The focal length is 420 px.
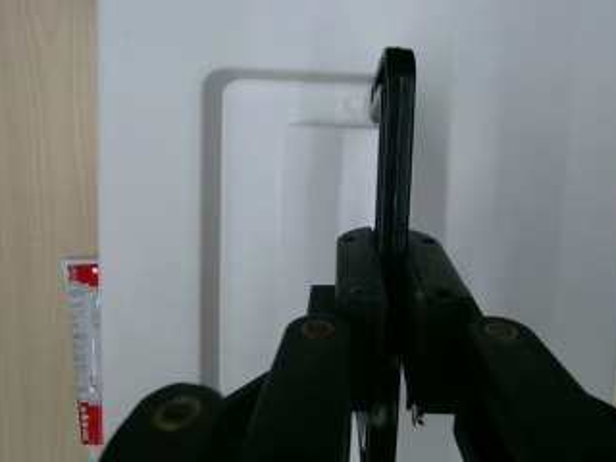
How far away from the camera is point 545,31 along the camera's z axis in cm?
10.7

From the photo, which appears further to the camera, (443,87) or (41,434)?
(41,434)

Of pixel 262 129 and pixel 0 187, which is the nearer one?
pixel 262 129

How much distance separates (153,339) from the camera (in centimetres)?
13.7

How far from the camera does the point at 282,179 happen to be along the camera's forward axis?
13.9 centimetres

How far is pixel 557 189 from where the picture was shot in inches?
4.57

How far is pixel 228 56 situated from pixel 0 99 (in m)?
0.221

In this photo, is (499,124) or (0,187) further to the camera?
(0,187)

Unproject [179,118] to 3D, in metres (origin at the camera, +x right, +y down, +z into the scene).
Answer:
(-0.040, -0.035, 0.134)

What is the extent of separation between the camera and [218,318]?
0.129 metres

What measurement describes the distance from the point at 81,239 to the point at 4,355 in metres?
0.095

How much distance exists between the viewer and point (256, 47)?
0.437 feet

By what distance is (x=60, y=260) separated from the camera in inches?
11.29

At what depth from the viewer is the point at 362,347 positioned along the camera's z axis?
0.075 m

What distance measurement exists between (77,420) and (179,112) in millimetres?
261

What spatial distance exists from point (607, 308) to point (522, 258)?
0.122 feet

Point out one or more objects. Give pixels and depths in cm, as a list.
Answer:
- handle (393, 145): 8.6 cm

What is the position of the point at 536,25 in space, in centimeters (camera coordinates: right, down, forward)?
(6.1, -5.5, 10.7)
